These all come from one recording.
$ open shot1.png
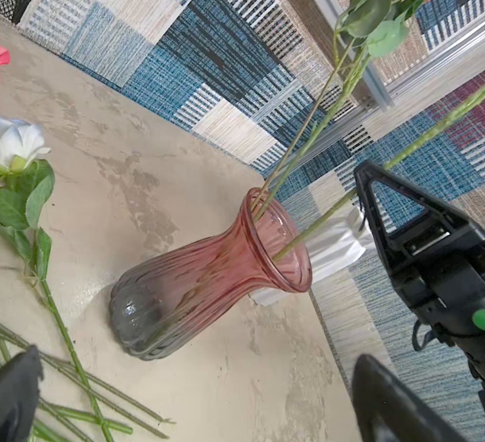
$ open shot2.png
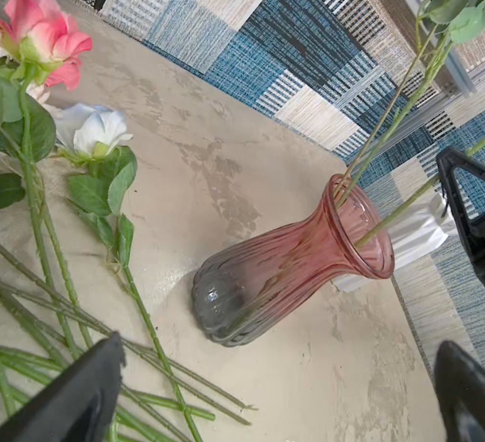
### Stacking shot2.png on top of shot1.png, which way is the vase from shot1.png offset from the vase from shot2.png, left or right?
left

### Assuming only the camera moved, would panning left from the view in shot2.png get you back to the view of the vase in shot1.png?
no

